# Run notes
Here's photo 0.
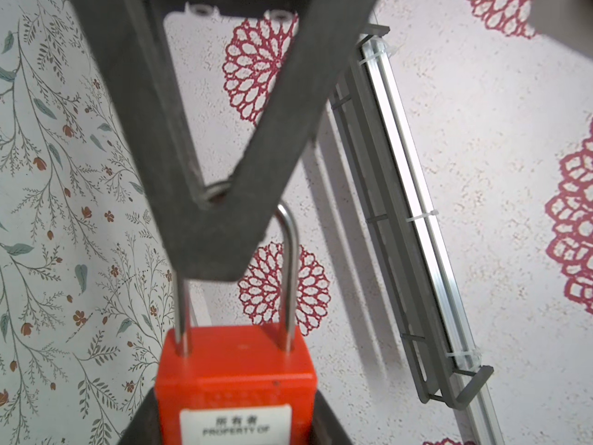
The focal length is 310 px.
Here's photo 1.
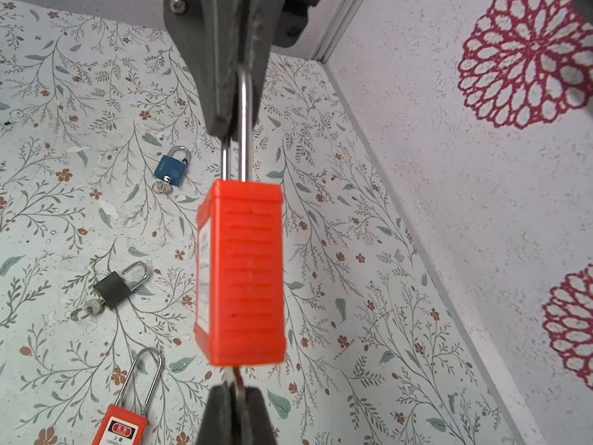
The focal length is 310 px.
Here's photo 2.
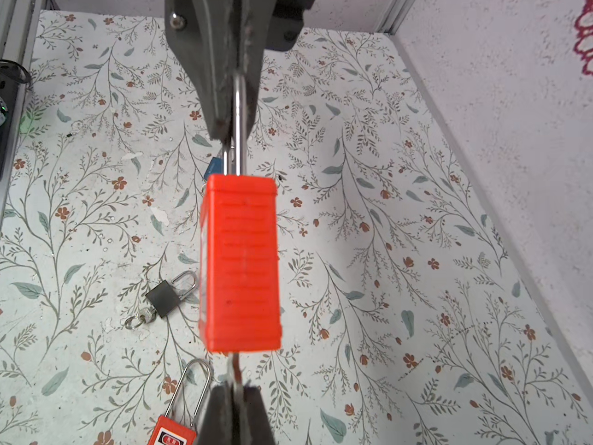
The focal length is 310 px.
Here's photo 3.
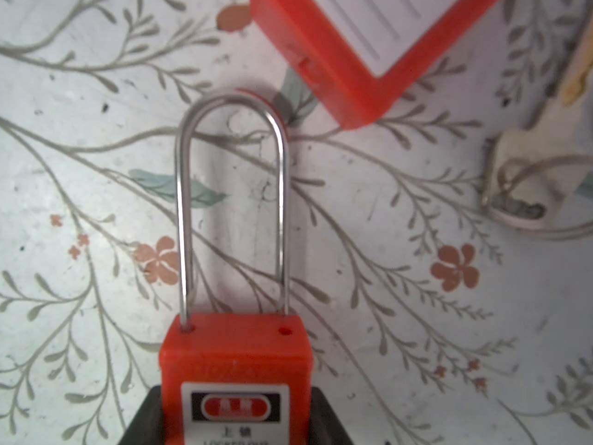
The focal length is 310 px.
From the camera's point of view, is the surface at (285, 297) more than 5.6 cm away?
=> yep
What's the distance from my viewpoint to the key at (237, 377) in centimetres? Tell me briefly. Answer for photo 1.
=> Looks like 9 cm.
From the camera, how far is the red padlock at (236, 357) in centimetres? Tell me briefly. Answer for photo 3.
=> Roughly 7 cm from the viewpoint.
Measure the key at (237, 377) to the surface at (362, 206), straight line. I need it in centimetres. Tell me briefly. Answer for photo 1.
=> Close to 54 cm.
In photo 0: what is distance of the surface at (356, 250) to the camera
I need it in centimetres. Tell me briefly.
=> 56 cm or so.
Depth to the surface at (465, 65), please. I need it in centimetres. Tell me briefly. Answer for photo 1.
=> 60 cm, roughly.
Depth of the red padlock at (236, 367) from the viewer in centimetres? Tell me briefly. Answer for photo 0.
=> Roughly 7 cm.
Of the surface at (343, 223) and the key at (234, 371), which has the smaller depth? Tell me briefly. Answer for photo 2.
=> The key at (234, 371) is nearer the lens.
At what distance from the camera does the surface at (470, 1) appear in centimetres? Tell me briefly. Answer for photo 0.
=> 51 cm.
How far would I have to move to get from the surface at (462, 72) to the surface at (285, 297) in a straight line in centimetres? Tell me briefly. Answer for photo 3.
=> Somewhere around 7 cm.
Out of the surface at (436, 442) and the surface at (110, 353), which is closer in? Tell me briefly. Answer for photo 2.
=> Closer: the surface at (110, 353)
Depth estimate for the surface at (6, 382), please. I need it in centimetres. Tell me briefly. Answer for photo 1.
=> 24 cm, roughly.
